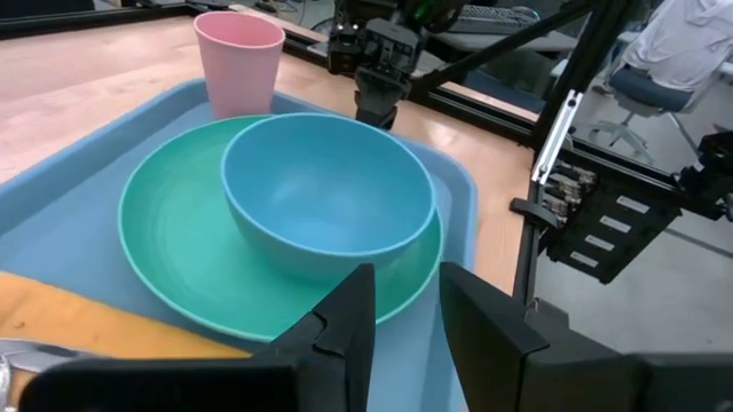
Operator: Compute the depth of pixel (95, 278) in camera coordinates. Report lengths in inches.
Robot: 10.2 inches.
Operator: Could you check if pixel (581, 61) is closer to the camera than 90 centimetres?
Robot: Yes.
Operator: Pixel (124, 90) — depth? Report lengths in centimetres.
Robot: 47.2 centimetres.
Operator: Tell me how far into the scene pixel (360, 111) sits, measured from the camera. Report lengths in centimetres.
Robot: 48.4 centimetres.
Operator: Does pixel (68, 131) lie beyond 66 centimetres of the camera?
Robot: No.
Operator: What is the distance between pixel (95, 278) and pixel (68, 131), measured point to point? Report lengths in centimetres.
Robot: 21.8 centimetres.
